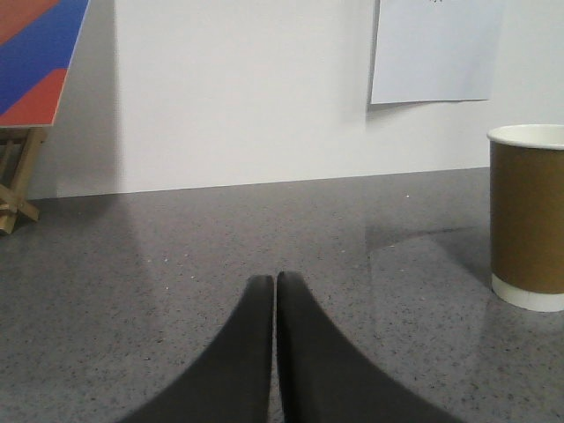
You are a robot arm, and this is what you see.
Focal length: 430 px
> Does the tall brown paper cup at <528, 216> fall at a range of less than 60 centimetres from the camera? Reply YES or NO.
YES
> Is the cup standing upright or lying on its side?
The cup is standing upright.
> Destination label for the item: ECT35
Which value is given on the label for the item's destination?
The destination label gives the value ECT35.
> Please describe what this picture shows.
The picture shows a dark speckled surface in front of a white wall, with a brown paper cup at the right, part of a blue, red and white panel on a wooden support at the left, and a blank white sheet on the wall.
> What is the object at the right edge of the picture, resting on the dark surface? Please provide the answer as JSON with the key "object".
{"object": "brown paper cup"}
